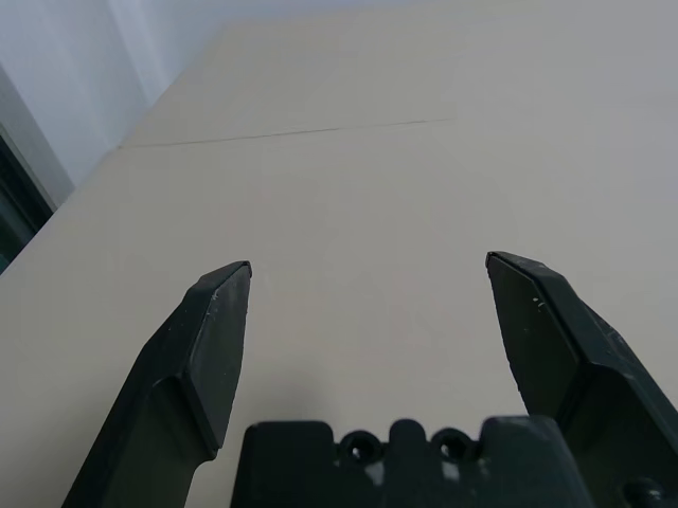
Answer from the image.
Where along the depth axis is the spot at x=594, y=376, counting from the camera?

7.5 centimeters

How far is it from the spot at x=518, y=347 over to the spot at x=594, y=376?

2.8 centimeters

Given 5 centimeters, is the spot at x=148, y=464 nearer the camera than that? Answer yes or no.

no

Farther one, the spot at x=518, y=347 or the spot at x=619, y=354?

the spot at x=518, y=347

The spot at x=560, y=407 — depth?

8.2 centimeters

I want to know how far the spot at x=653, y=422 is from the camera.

6.4 centimeters

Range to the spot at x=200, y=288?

10.2 centimeters

